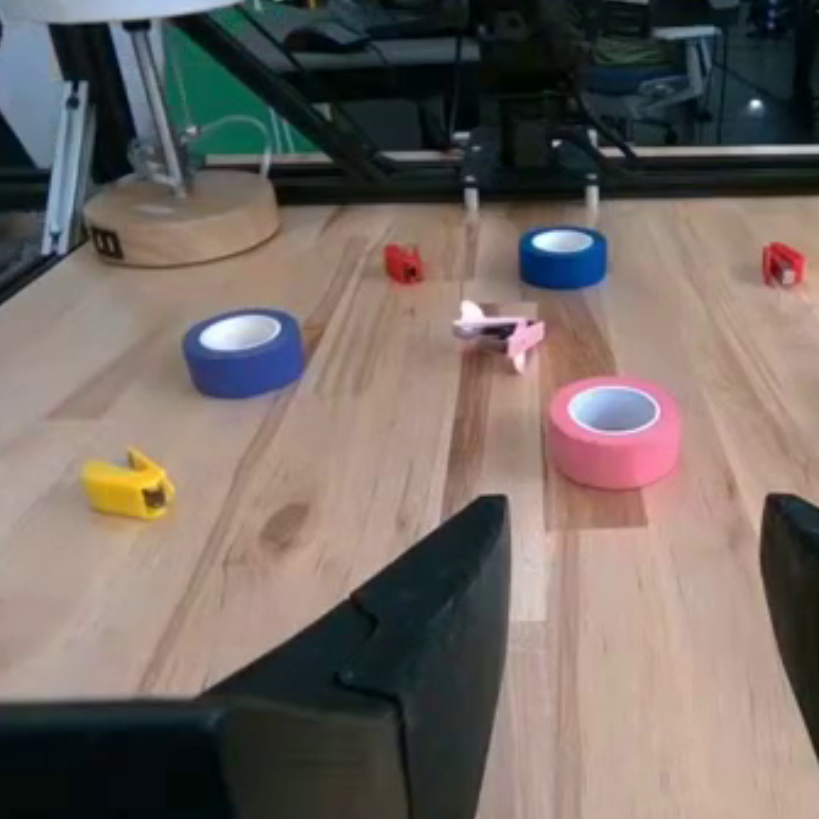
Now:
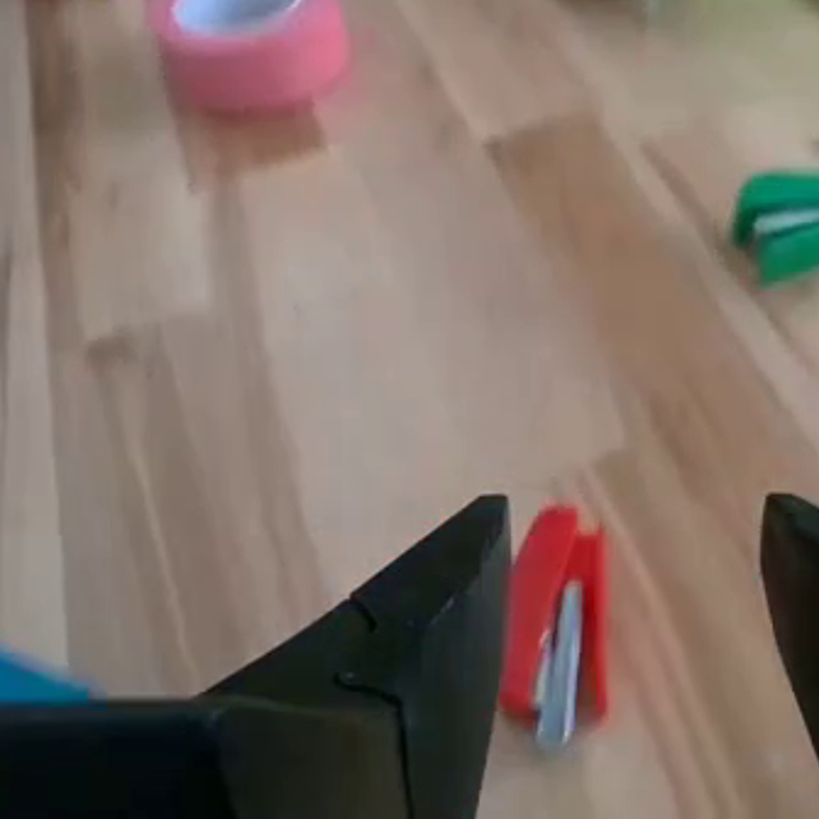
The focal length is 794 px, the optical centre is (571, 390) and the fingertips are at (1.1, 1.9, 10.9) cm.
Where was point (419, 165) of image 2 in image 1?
[711, 556]
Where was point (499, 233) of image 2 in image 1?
[764, 627]
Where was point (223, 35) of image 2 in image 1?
[592, 430]
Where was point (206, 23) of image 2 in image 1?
[585, 420]
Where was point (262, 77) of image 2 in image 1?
[611, 464]
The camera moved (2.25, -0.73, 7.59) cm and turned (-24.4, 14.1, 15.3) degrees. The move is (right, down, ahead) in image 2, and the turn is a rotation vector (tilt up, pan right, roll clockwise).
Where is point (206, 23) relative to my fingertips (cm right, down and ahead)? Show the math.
Same point in image 1: (585, 420)
Lens distortion: small
Corrected for the turn = (585, 420) rotated by (24.4, -14.1, -15.3) degrees = (338, 87)
Parallax in x = 338 - 206 = 132 px
Pixels from centre = 338 - 571 = -233 px
Depth = (focal length * move right - pixels from centre * move ahead) / parallax = (794 * 2.25 - (-233) * 7.59) / 132 = (1786.5 - (-1768.47)) / 132 = 3554.97 / 132 = 26.9 cm
Right of the camera ≈ -12.6 cm
Down from the camera ≈ -12.7 cm
From the fingertips = (right, down, depth) - fingertips = (-12.6, -12.7, 26.9) - (1.1, 1.9, 10.9) = (-13.7, -14.6, 16.0) cm
Between the fingers? no
